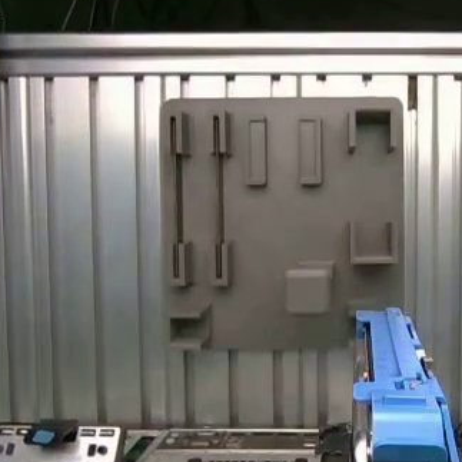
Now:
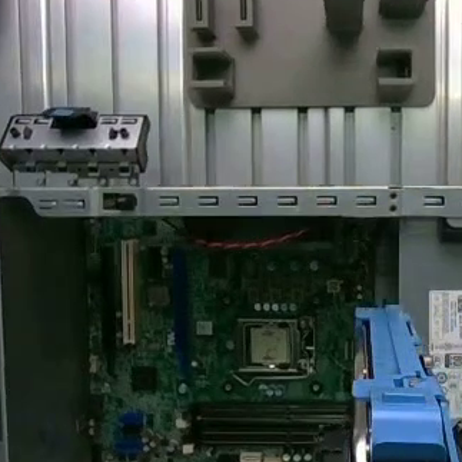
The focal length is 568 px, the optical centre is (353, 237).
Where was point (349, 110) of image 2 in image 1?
[322, 352]
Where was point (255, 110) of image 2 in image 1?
[231, 352]
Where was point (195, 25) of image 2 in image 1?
[172, 282]
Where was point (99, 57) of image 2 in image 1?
[81, 299]
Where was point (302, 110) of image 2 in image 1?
[277, 352]
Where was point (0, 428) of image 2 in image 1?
out of view
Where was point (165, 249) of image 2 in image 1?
out of view
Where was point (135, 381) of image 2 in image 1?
out of view
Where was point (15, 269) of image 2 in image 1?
out of view
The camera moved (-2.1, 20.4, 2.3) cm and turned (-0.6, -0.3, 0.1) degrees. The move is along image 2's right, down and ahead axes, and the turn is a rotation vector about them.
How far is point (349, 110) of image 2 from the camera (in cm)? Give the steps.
Same point in image 1: (322, 352)
Lens distortion: small
With the camera's turn undone = (322, 352) rotated by (0.6, 0.3, -0.1) degrees = (325, 346)
Disparity in y = 346 - 110 = 236 px
Pixels from centre = 346 - 237 = 109 px
Depth = (focal length × move down - pixels from centre × move ahead) / disparity = (568 × 20.4 - 109 × 2.3) / 236 = (11587.2 - 250.7) / 236 = 11336.5 / 236 = 48.0 cm
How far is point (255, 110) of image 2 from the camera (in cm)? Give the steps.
Same point in image 1: (231, 352)
Lens distortion: small
With the camera's turn undone = (231, 352) rotated by (0.6, 0.3, -0.1) degrees = (235, 346)
Disparity in y = 346 - 110 = 236 px
Pixels from centre = 346 - 237 = 109 px
Depth = (focal length × move down - pixels from centre × move ahead) / disparity = (568 × 20.4 - 109 × 2.3) / 236 = (11587.2 - 250.7) / 236 = 11336.5 / 236 = 48.0 cm
